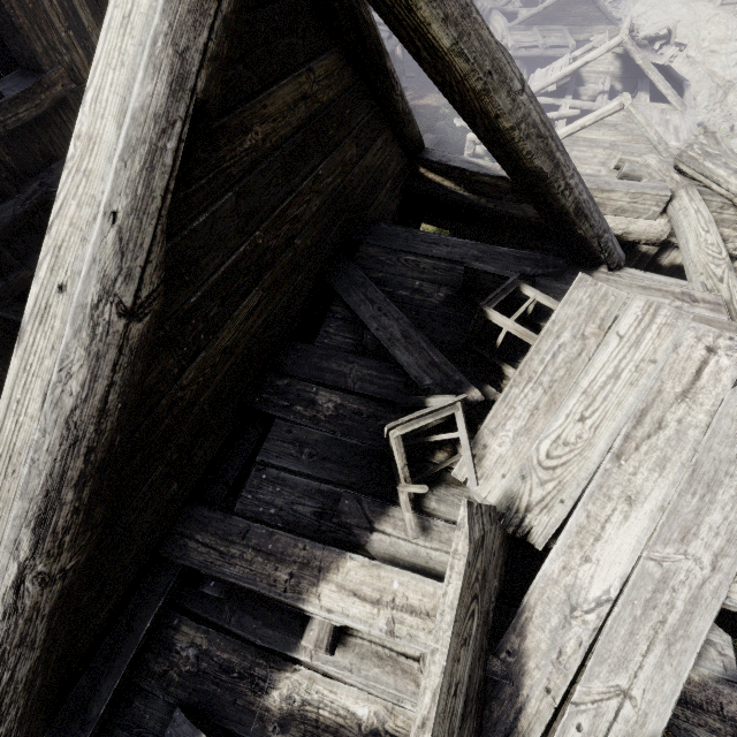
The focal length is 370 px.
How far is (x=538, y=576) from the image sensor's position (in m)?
2.17

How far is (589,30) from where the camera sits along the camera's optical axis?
27781 millimetres

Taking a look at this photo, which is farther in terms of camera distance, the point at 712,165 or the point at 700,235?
the point at 712,165

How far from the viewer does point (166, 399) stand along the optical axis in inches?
86.1

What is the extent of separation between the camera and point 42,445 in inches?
54.7

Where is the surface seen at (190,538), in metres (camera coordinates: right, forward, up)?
(-1.22, 2.53, -1.17)

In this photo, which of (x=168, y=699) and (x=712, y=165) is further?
(x=712, y=165)

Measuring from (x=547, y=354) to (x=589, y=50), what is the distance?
31673 mm

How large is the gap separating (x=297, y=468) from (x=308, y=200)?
2.25 meters

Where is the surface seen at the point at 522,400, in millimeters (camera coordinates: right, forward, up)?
(1089, 2609, -224)

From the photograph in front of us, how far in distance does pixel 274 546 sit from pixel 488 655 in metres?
1.45

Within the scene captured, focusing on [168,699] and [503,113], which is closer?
[168,699]

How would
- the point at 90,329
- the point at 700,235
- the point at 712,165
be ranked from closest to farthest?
1. the point at 90,329
2. the point at 700,235
3. the point at 712,165

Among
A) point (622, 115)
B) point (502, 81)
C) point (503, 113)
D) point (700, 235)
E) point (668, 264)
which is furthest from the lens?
point (622, 115)

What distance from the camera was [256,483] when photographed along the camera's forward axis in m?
2.76

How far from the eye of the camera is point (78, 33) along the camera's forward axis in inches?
211

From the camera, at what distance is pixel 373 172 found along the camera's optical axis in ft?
15.1

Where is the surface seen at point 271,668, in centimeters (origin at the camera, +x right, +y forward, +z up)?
(-61, 231, -188)

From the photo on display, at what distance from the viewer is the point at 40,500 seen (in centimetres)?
140

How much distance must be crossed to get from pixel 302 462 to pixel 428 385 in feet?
3.93

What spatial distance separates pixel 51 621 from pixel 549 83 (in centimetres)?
2963

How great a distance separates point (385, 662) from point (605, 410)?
6.90ft

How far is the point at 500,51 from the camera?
2393mm
